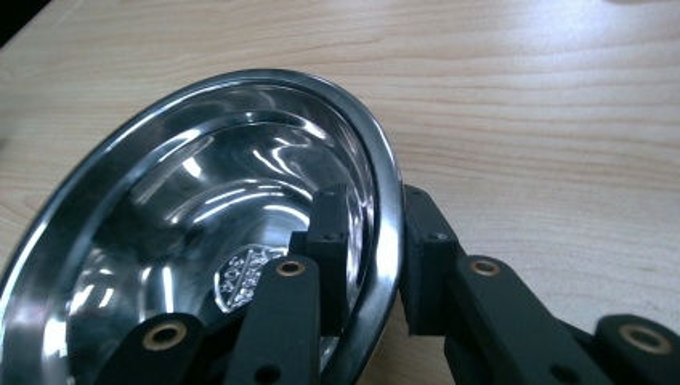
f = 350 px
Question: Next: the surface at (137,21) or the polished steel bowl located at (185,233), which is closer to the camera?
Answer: polished steel bowl located at (185,233)

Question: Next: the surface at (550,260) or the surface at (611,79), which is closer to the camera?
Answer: surface at (550,260)

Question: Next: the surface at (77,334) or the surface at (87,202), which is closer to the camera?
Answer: surface at (77,334)

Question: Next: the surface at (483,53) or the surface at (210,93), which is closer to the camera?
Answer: surface at (210,93)

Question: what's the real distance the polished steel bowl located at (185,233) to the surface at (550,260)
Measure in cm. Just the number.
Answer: 14.4

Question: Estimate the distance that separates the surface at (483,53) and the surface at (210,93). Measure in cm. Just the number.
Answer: 12.5

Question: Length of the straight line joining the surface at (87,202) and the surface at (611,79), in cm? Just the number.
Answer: 21.7

